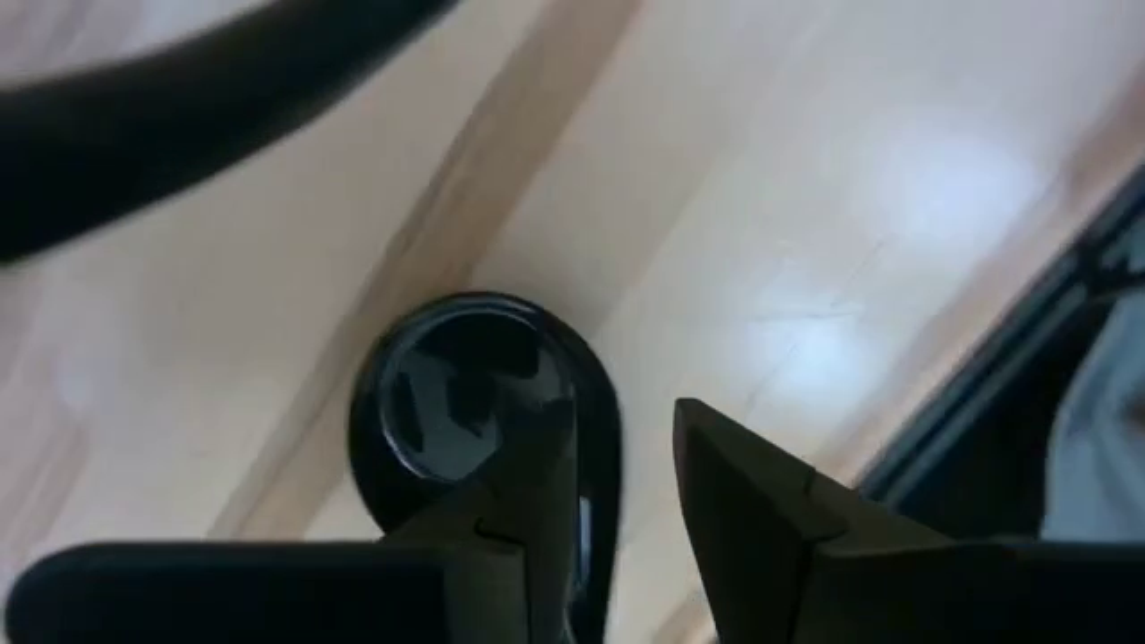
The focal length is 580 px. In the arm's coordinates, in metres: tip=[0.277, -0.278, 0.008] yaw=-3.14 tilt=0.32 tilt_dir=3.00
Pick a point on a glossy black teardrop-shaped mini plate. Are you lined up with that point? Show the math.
Glossy black teardrop-shaped mini plate: pixel (483, 421)
Going straight down, the gripper lands at: (601, 391)
Gap right in the image ≈ -0.025 m
Gap up in the image ≈ -0.003 m
Image right, in the arm's axes = (cos(yaw), sin(yaw)) = (cos(-3.14), sin(-3.14)) = (-1.000, -0.002)
Image up, in the arm's axes = (-sin(yaw), cos(yaw)) = (0.002, -1.000)
Move = gap right × image right + gap up × image up = -0.025 × (-1.000, -0.002) + (-0.003) × (0.002, -1.000) = (0.025, 0.003) m
Target = tip + move = (0.277, -0.278) + (0.025, 0.003) = (0.302, -0.275) m
Distance to move = √(0.025² + 0.003²) = 0.025 m
Lined up (within 0.02 m)? 0.025 ≥ 0.02, so no
